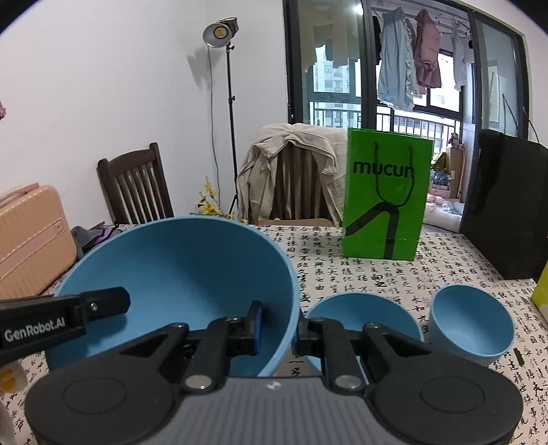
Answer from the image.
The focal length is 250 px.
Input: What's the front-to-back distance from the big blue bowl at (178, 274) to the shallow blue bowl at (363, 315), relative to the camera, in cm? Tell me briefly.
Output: Roughly 16.7 centimeters.
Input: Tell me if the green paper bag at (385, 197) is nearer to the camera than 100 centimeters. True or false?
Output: True.
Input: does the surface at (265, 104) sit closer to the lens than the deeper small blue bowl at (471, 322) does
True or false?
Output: False.
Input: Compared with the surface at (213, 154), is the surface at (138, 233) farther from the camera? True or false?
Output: False.
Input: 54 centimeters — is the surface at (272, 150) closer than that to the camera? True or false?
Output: False.
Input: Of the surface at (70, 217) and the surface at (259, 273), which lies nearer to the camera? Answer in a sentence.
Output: The nearer one is the surface at (259, 273).
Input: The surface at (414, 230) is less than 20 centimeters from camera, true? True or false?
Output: False.
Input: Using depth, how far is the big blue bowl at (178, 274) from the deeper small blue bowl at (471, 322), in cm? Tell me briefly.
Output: Looks like 44.8 centimeters.
